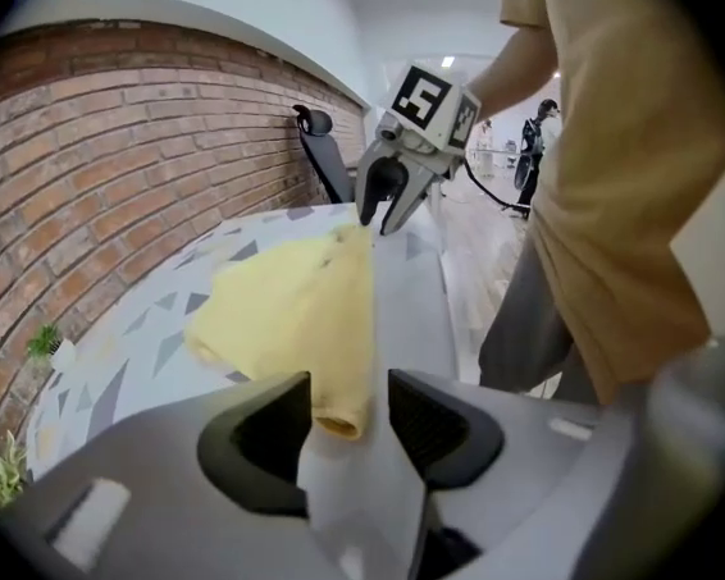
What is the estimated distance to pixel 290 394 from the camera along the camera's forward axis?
3.40 inches

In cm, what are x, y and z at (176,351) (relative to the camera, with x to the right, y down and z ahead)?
(-19.4, 6.8, 14.7)

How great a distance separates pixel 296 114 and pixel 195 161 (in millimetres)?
721

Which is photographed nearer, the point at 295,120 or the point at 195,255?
the point at 195,255

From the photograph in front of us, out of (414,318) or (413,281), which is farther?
(413,281)

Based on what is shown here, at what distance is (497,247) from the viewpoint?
1.588m

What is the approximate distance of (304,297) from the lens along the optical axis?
0.186m

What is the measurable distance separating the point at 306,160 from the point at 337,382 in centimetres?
118.5

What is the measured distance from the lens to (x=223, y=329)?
16.3 cm

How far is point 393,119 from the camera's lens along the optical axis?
0.530 feet

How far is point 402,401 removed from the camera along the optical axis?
0.309ft

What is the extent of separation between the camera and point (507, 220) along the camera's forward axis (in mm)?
2011

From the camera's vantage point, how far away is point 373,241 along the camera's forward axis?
10.56 inches

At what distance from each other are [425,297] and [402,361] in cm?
6.9

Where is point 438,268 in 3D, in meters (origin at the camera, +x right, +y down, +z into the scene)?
(0.086, -0.024, 0.209)

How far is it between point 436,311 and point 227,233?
0.516m

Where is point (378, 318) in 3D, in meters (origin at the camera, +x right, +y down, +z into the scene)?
(0.014, 0.024, 0.163)

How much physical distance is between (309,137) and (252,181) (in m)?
0.350

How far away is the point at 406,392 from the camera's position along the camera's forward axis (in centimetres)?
9.1

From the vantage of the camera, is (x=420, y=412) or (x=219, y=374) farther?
(x=219, y=374)

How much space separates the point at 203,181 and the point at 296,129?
67.5cm

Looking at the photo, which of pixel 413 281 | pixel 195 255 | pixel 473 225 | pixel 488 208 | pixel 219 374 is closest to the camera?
pixel 219 374

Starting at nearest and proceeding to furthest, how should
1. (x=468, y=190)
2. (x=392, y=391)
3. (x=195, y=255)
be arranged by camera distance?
(x=392, y=391), (x=195, y=255), (x=468, y=190)
